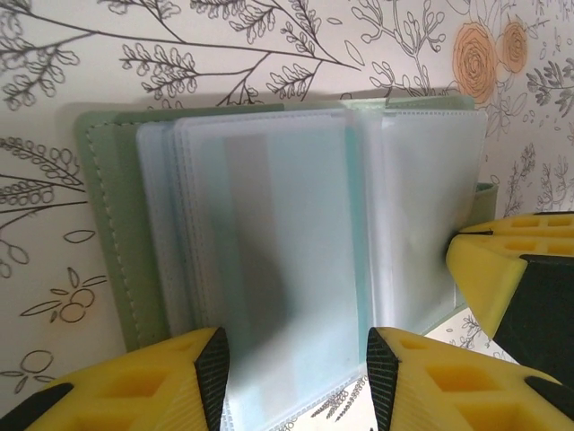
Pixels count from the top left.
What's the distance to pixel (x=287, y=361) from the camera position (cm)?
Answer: 10.7 centimeters
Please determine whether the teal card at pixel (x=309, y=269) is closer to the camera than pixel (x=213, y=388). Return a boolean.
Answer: false
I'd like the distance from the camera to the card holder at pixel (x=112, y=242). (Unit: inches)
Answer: 3.4 inches
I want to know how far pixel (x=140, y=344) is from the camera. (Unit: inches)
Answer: 3.6 inches
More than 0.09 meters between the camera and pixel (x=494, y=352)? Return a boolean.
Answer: true
